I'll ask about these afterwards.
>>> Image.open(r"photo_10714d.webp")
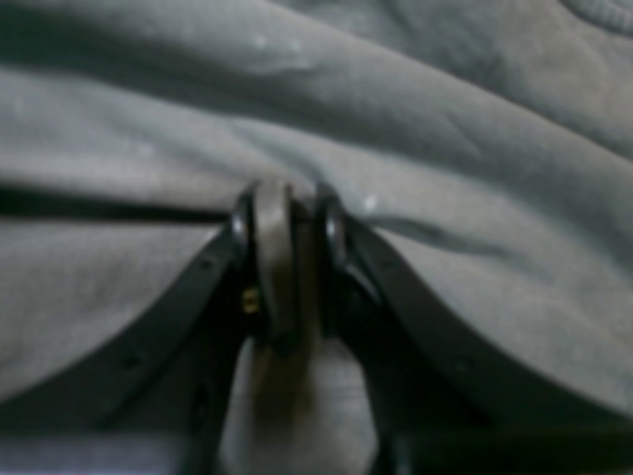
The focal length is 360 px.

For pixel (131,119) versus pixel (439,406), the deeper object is pixel (131,119).
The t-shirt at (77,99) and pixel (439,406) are 13.5 centimetres apart.
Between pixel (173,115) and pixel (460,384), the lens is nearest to pixel (460,384).
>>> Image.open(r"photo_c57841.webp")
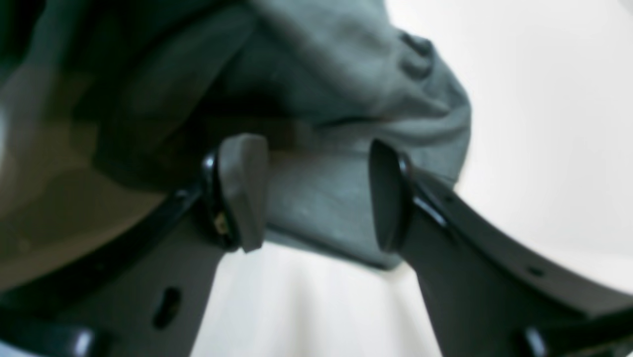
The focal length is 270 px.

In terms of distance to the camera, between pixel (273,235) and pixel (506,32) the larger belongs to pixel (506,32).
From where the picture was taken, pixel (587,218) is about 18.5 centimetres away.
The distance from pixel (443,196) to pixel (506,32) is 23.0 centimetres.
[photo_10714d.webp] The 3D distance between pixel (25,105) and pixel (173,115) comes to 4.8 centimetres.
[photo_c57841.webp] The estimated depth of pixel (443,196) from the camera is 7.8 centimetres.
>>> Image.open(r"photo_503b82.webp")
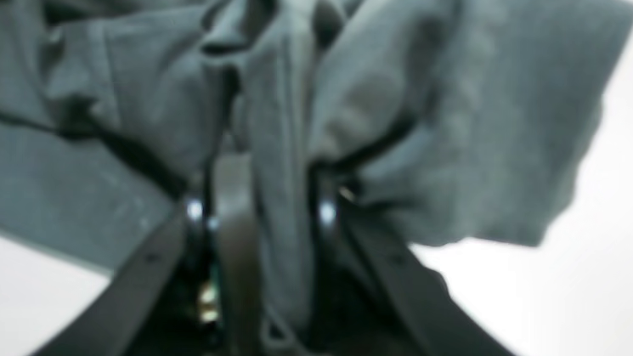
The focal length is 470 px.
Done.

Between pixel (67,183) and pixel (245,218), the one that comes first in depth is pixel (245,218).
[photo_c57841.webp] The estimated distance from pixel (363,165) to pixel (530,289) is 12.2 centimetres.
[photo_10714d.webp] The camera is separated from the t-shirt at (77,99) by 11.5 centimetres.
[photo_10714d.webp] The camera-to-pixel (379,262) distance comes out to 8.3 centimetres.
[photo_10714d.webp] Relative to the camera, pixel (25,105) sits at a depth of 11.3 centimetres.
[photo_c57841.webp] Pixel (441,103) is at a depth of 17.7 centimetres.
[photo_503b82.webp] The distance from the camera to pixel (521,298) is 24.1 centimetres.
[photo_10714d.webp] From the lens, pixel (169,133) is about 11.8 centimetres away.
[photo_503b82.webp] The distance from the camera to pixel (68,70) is 15.2 centimetres.
